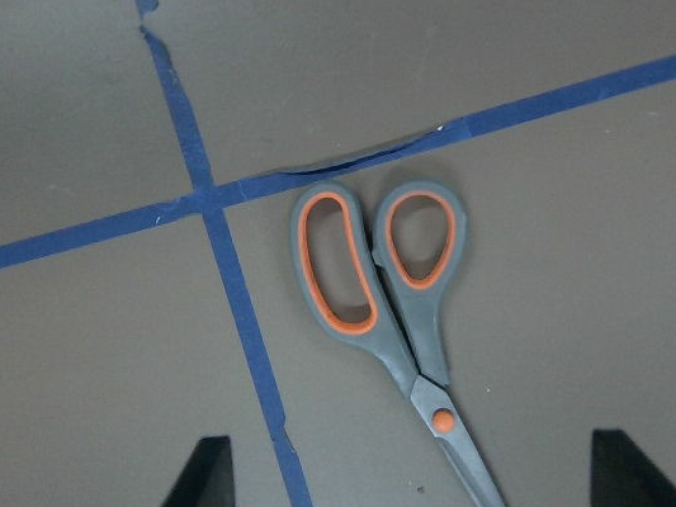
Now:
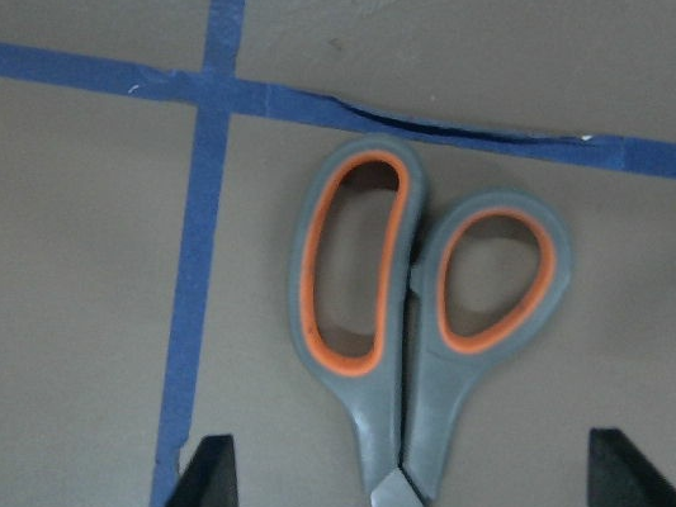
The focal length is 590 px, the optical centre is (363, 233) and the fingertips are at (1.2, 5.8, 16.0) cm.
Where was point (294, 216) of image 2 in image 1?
[288, 252]
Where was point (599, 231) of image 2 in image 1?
[472, 181]
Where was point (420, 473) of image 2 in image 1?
[433, 372]
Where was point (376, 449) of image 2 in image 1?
[400, 369]
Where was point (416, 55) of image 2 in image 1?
[317, 124]
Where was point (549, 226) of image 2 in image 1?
[440, 192]
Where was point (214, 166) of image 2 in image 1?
[227, 244]
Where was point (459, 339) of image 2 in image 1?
[420, 281]
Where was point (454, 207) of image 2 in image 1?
[380, 205]
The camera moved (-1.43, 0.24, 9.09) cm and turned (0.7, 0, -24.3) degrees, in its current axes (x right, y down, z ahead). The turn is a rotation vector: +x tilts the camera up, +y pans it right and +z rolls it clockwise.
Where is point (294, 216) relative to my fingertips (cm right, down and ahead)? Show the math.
Same point in image 1: (288, 252)
Lens distortion: small, but the shift is too small to rely on once the turn is undone
Depth ≈ 17.5 cm
Right of the camera = (x - centre x) · depth / focal length = (294 - 363) · 17.5 / 590 = -2.0 cm
Down from the camera = (y - centre y) · depth / focal length = (216 - 233) · 17.5 / 590 = -0.5 cm
From the fingertips = (right, down, depth) - fingertips = (-2.0, -0.5, 17.5) - (1.2, 5.8, 16.0) = (-3.2, -6.3, 1.5) cm
Would closing now pinch that exact spot? no
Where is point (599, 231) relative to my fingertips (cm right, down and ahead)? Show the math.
Same point in image 1: (472, 181)
Lens distortion: small
Without the rotation = (472, 181) rotated by (-0.7, 0, 24.3) degrees = (482, 237)
Disparity in x = 482 - 599 = -117 px
Pixels from centre = 482 - 363 = 119 px
Depth = (focal length · move right - pixels from centre · move ahead) / disparity = (590 · (-1.43) - 119 · 9.09) / (-117) = (-843.7 - 1081.71) / (-117) = -1925.41 / (-117) = 16.5 cm
Right of the camera = (x - centre x) · depth / focal length = (599 - 363) · 16.5 / 590 = 6.6 cm
Down from the camera = (y - centre y) · depth / focal length = (231 - 233) · 16.5 / 590 = -0.1 cm
From the fingertips = (right, down, depth) - fingertips = (6.6, -0.1, 16.5) - (1.2, 5.8, 16.0) = (5.4, -5.9, 0.5) cm
Would closing now pinch that exact spot? no
